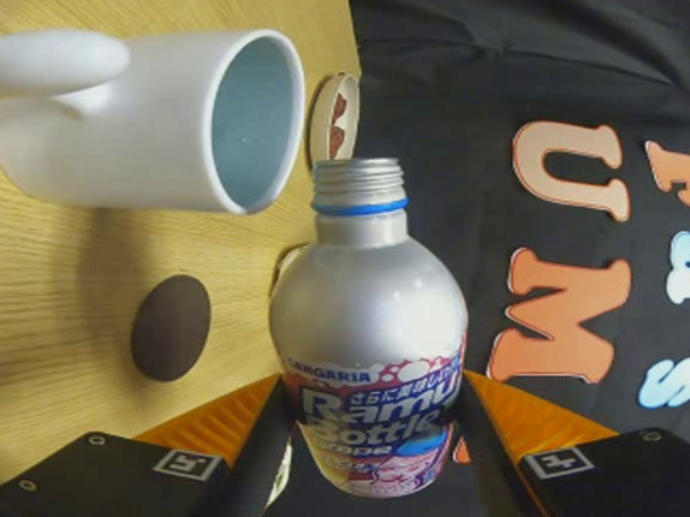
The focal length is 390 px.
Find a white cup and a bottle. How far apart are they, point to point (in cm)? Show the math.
White cup: pixel (153, 120), depth ≈ 8.6 cm
Bottle: pixel (367, 310), depth ≈ 10.2 cm
Difference in the image plane ≈ 7.9 cm
Depth difference = 10.2 - 8.6 = 1.6 cm
Straight-line distance = √(difference in the image plane² + depth difference²) = √(7.9² + 1.6²) = 8.1 cm
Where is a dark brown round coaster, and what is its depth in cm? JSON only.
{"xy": [168, 334], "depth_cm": 24.1}
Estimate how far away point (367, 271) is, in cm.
10.7
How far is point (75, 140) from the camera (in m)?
0.09
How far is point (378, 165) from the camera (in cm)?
10.6
